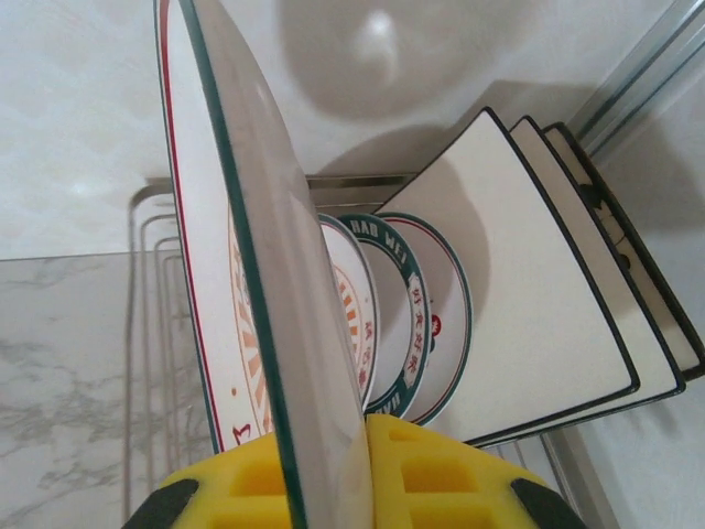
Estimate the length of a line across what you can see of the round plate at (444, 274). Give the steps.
Real size ≈ 13.9 cm
Edges: (420, 218), (444, 406)
Size in the image = √((444 − 420)² + (406 − 218)²) = 190 px
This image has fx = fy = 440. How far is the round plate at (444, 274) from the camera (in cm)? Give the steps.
Distance from the camera = focal length × real size / size in the image = 440 × 13.9 / 190 = 32.2 cm
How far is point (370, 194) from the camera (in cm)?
42.8
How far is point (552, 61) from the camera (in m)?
0.330
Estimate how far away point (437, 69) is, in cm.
31.4
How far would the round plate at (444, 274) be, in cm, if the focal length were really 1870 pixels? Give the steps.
Distance from the camera = focal length × real size / size in the image = 1870 × 13.9 / 190 = 136.8 cm
